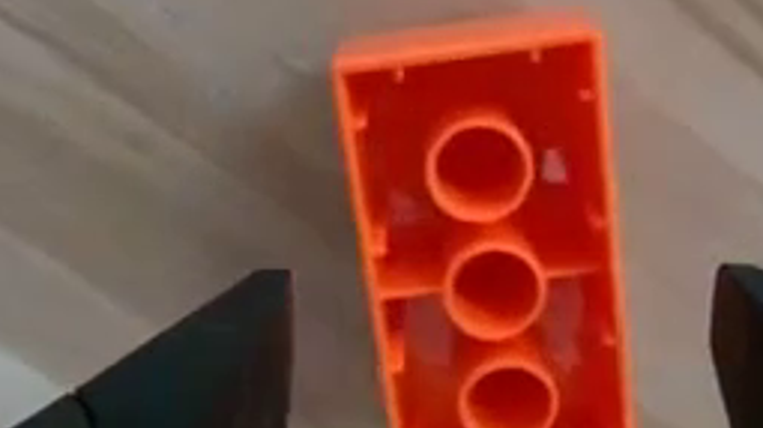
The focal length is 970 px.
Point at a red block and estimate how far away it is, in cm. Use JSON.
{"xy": [486, 273], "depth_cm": 12.5}
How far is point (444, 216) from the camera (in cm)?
12.5
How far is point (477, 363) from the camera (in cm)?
12.5
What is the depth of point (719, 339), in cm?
10.4
